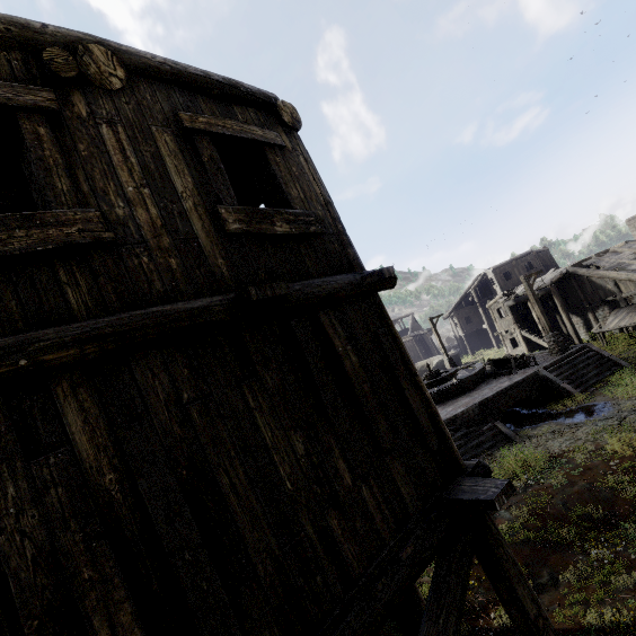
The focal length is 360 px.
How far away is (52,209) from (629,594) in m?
10.7

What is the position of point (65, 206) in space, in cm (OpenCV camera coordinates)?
(-192, -84, 284)

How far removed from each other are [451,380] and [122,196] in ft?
72.0

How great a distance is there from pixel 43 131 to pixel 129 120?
2.58 ft

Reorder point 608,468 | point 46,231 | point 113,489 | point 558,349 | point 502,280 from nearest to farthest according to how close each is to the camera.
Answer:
point 113,489 → point 46,231 → point 608,468 → point 558,349 → point 502,280

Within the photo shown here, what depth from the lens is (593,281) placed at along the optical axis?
25.4 meters

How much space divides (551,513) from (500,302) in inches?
905

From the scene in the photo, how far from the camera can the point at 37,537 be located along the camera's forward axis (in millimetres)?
1979

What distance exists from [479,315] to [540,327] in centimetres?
1593

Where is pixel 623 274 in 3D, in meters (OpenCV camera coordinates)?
(20.23, -2.85, 23.46)

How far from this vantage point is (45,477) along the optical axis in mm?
2105

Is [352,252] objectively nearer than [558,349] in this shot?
Yes

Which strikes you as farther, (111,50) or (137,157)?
(111,50)

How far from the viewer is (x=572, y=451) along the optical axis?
11578mm

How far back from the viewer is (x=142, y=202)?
129 inches

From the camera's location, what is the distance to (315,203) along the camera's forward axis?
185 inches

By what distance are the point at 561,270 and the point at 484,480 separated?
2897 centimetres

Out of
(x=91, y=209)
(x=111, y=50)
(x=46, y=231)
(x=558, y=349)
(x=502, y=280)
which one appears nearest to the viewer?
(x=46, y=231)

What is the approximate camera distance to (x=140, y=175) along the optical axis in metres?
3.37

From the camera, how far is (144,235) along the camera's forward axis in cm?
316

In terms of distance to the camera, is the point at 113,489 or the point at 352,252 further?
the point at 352,252

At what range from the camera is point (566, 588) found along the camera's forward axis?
289 inches

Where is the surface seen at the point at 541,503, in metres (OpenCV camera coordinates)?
(6.36, 5.27, 9.90)
